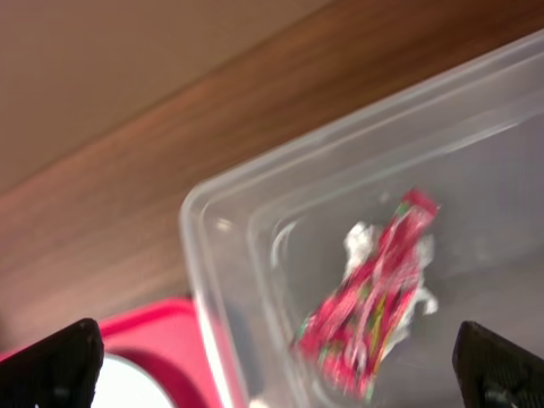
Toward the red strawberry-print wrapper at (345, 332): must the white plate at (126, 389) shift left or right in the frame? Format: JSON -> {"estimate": "right"}
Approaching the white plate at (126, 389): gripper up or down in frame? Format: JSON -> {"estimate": "down"}
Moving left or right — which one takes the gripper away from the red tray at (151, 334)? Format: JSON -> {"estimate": "right"}
